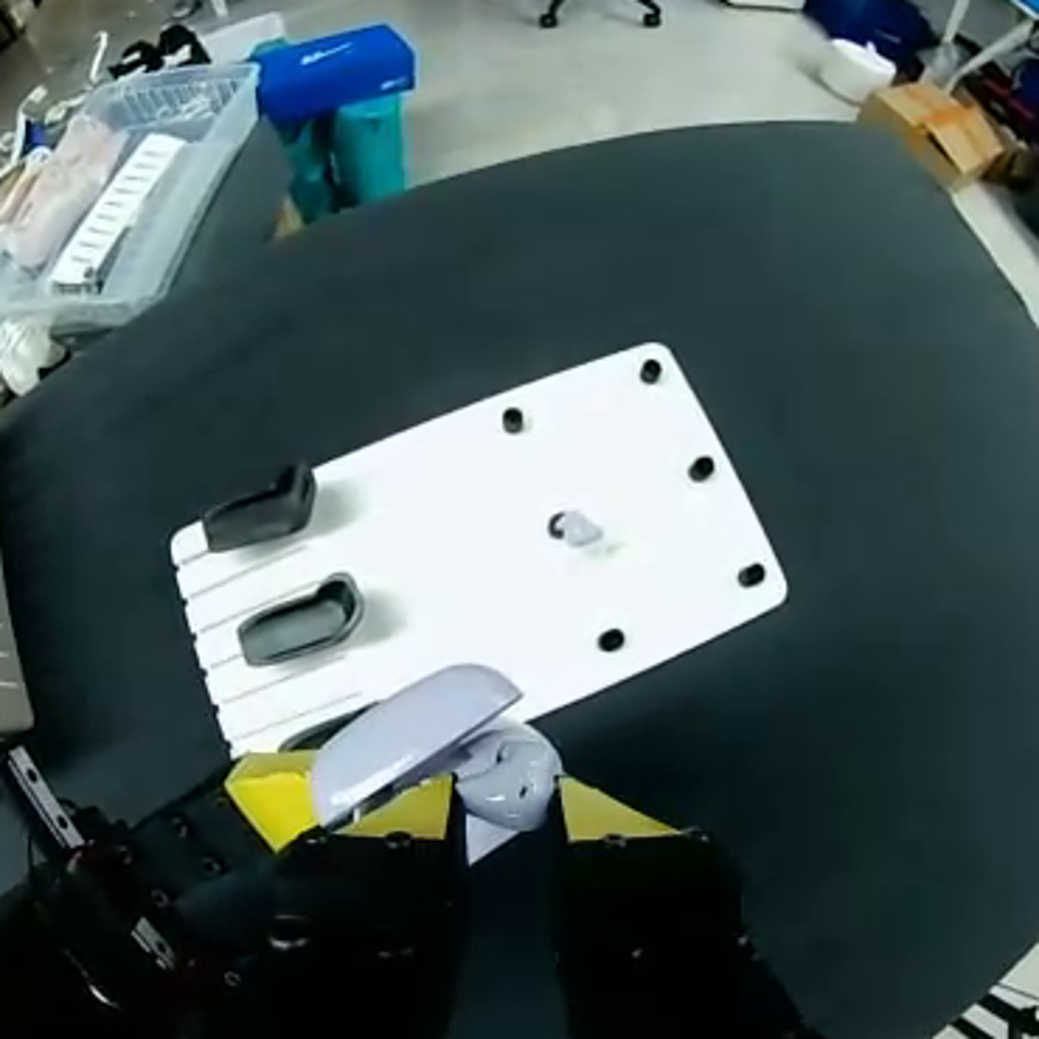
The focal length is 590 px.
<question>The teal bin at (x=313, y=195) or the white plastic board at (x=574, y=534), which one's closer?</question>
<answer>The white plastic board.</answer>
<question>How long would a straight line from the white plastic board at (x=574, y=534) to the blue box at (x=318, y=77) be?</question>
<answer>Approximately 1172 mm.</answer>
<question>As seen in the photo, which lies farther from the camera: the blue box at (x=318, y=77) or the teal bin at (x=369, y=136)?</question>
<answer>The teal bin.</answer>
